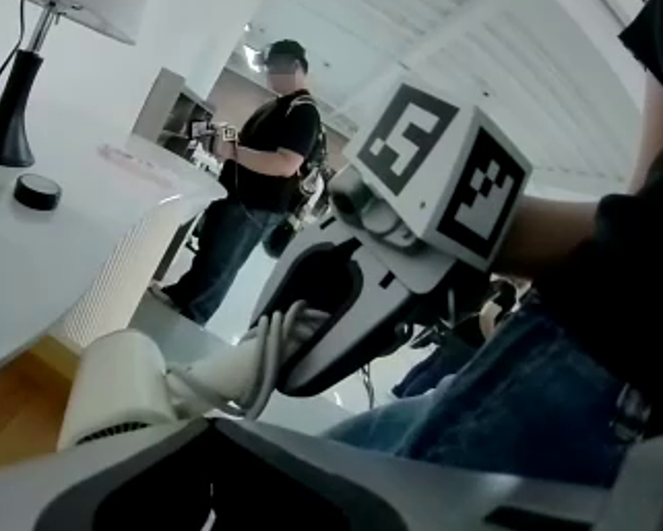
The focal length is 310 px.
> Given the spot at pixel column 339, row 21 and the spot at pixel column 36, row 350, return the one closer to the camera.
the spot at pixel column 36, row 350
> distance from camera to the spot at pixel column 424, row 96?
16.1 centimeters
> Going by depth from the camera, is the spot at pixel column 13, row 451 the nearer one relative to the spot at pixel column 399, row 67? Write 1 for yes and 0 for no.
1
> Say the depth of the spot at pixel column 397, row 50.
285.5 centimeters
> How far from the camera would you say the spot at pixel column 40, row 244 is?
18.0 centimeters
